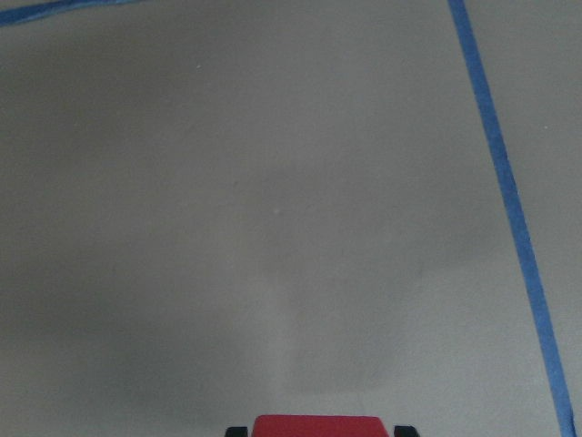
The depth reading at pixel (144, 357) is 0.230m.
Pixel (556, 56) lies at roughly 0.262m from the camera.
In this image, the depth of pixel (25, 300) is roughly 0.227m.
